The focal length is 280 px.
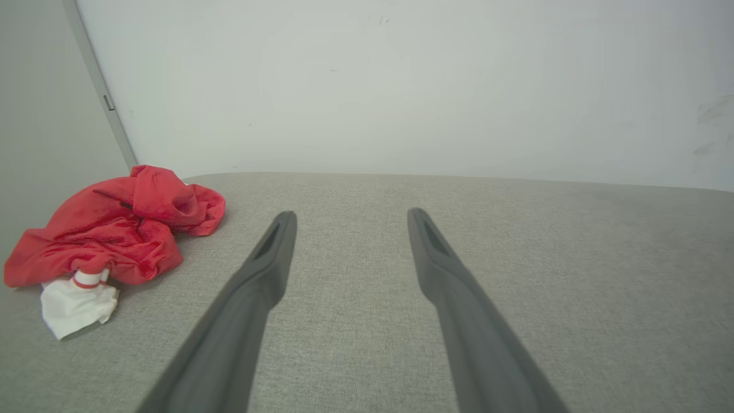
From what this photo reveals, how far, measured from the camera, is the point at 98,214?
10.40 inches

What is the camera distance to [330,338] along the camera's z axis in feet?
0.71

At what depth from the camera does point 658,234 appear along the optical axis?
32.0 centimetres

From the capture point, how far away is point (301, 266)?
0.28 m

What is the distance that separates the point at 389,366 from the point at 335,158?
549 millimetres

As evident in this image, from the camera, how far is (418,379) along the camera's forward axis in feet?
0.62

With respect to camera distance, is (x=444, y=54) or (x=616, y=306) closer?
(x=616, y=306)

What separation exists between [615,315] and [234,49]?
0.74 meters

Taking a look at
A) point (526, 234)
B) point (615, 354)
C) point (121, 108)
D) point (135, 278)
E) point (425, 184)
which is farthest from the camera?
point (121, 108)

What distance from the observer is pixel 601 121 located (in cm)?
59.8

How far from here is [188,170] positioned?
2.458 feet

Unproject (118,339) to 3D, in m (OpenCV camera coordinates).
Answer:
(-0.200, 0.116, 0.217)

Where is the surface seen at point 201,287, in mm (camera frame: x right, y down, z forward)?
(-155, 86, 262)

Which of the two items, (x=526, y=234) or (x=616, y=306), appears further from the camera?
(x=526, y=234)

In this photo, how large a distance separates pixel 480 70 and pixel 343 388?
23.90 inches

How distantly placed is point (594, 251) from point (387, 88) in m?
0.47

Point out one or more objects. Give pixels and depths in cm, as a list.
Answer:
- garment (114,235): 26.1 cm

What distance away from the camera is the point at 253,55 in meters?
0.60
